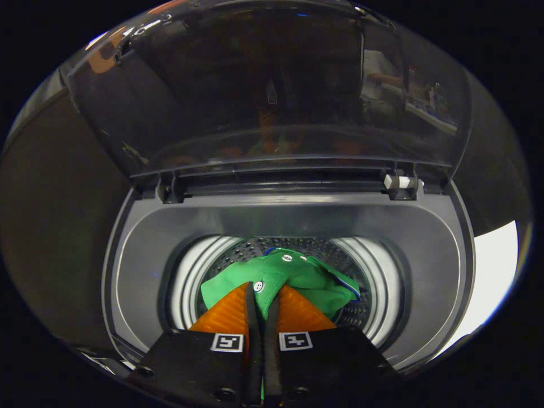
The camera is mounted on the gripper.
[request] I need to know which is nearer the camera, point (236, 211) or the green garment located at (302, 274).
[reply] The green garment located at (302, 274).
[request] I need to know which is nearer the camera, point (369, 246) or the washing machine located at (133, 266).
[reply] The washing machine located at (133, 266).
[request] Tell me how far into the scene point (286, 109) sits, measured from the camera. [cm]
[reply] About 11.4cm.
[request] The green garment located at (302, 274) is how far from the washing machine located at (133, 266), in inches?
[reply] About 6.8in.
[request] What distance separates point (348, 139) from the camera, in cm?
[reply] About 12.7cm.
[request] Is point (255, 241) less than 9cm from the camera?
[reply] No.
